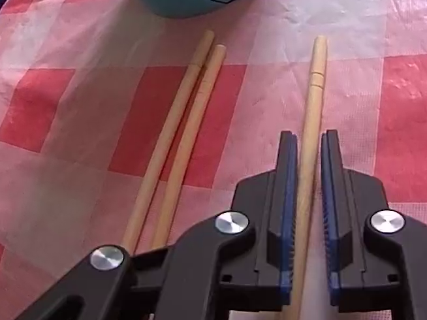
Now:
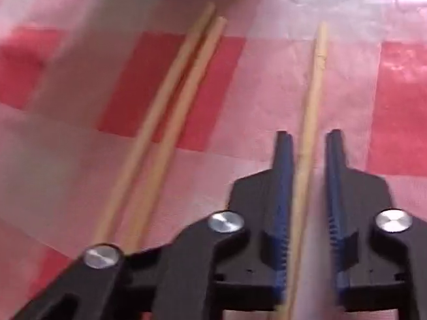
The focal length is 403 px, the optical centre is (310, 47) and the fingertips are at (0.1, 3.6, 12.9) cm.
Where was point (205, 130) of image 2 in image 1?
[212, 166]
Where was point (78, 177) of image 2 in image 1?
[94, 219]
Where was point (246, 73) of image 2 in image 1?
[248, 103]
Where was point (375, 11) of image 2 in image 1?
[376, 23]
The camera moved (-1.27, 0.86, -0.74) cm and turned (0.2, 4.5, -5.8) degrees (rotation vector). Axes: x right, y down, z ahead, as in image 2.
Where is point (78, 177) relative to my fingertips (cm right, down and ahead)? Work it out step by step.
In image 1: (94, 219)
Lens distortion: too large to triangulate
Depth by eye ≈ 13.9 cm
Right of the camera ≈ -9.5 cm
Down from the camera ≈ 5.4 cm
Offset = (right, down, depth) − fingertips = (-9.5, 5.4, 13.9) − (0.1, 3.6, 12.9) = (-9.6, 1.8, 1.0) cm
Between the fingers? no
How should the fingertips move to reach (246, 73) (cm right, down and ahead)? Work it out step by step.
In image 1: (248, 103)
Lens distortion: small
Corrected for the turn = (248, 103) rotated by (-0.2, -4.5, 5.8) degrees = (210, 97)
Shift in x = 210 − 246 = -36 px
Pixels from centre = 210 − 310 = -100 px
Depth = (focal length × move right − pixels from centre × move ahead) ÷ shift = (403 × (-1.27) − (-100) × (-0.74)) ÷ (-36) = (-511.81 − 74) ÷ (-36) = -585.81 ÷ (-36) = 16.3 cm
Right of the camera = (x − centre x) × depth ÷ focal length = (246 − 310) × 16.3 ÷ 403 = -2.6 cm
Down from the camera = (y − centre y) × depth ÷ focal length = (73 − 47) × 16.3 ÷ 403 = 1.1 cm
Offset = (right, down, depth) − fingertips = (-2.6, 1.1, 16.3) − (0.1, 3.6, 12.9) = (-2.7, -2.5, 3.4) cm
Between the fingers? no
